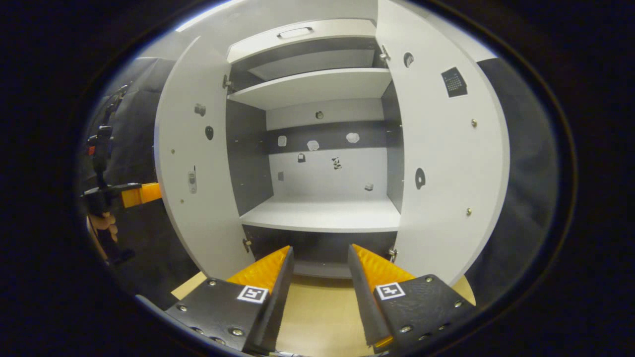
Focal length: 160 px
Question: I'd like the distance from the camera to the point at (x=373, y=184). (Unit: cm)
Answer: 59.2

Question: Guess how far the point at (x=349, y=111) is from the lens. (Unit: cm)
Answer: 53.2

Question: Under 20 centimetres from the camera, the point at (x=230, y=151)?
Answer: no

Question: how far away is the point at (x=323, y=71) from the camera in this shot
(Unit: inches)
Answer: 12.1

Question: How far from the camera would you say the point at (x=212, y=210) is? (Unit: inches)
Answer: 12.5

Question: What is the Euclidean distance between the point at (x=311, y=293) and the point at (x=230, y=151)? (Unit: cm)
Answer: 59.3

